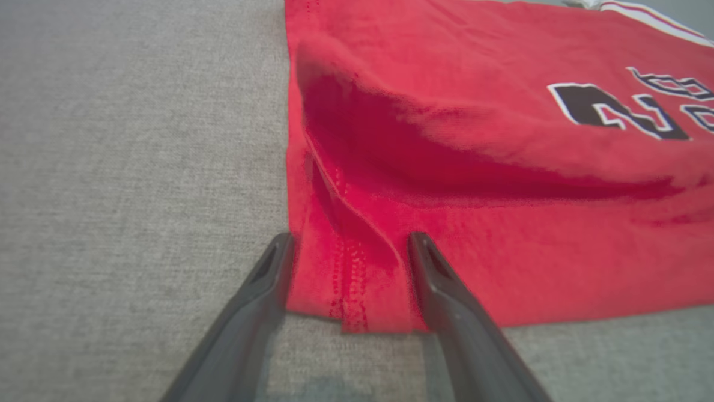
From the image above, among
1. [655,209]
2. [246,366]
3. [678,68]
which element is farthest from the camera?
[678,68]

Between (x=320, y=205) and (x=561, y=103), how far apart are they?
0.139 metres

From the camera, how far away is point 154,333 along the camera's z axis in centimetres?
7.9

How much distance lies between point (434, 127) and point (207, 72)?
0.375 feet

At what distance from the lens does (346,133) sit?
0.097 metres

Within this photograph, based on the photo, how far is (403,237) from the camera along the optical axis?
0.340 ft

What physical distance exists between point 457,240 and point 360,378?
5.6 centimetres

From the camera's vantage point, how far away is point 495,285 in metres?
0.098

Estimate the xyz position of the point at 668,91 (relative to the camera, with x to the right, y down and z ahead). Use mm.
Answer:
(192, -68, 175)

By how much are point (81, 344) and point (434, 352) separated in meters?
0.100

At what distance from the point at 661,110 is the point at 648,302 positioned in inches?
4.91

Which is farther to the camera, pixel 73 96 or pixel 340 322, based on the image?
pixel 73 96

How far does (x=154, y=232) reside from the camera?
0.309 ft

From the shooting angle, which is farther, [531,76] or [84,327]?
[531,76]

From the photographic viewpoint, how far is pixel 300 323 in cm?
8.6

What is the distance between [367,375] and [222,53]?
0.160 metres

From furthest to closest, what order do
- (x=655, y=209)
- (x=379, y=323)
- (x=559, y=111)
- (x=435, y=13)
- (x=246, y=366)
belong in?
(x=435, y=13)
(x=559, y=111)
(x=655, y=209)
(x=379, y=323)
(x=246, y=366)

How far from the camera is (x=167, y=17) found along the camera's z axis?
0.170 m

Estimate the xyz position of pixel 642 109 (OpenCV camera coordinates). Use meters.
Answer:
(0.158, -0.051, 0.159)

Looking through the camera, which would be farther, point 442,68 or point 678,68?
point 678,68

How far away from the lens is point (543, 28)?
20.8 cm

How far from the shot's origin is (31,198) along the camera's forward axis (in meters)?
0.095

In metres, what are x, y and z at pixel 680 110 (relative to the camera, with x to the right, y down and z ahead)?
(0.189, -0.053, 0.164)
